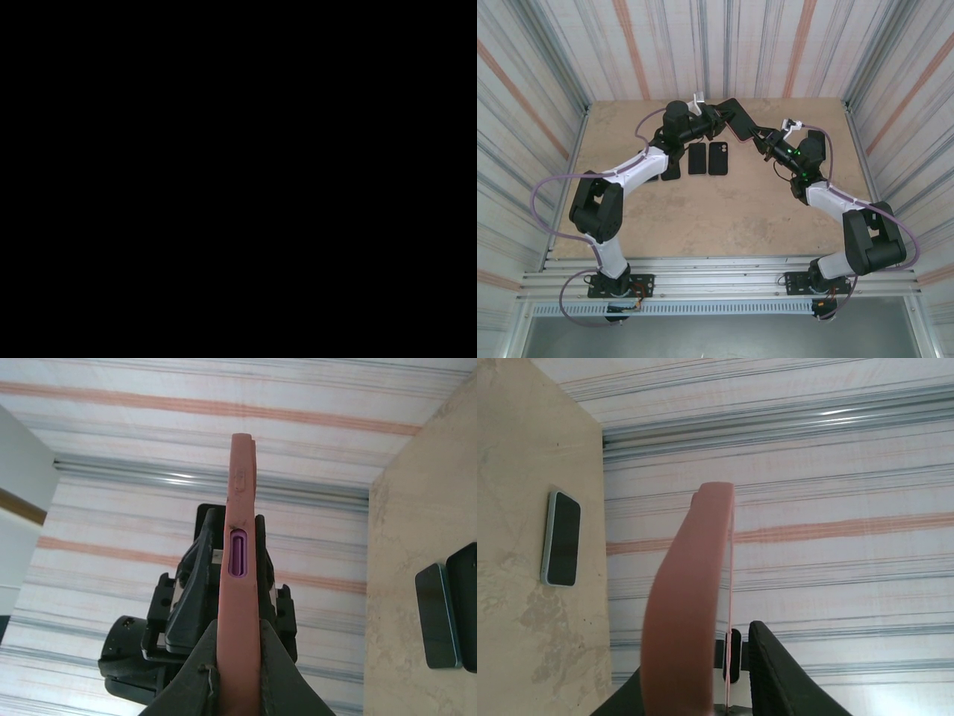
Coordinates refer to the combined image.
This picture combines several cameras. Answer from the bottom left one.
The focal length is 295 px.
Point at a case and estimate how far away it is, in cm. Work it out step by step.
Location: (238, 545)
Opposite edges: (221, 574), (256, 574)
Size in pixels = 256 - 221 = 35 px
Actual size ≈ 1.1 cm
Distance = focal length · actual size / size in pixels = 295 · 1.1 / 35 = 9.3 cm
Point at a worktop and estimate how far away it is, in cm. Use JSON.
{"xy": [417, 507], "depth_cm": 53.6}
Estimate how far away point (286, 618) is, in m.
0.199
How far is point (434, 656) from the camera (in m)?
0.417
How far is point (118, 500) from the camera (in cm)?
89.0
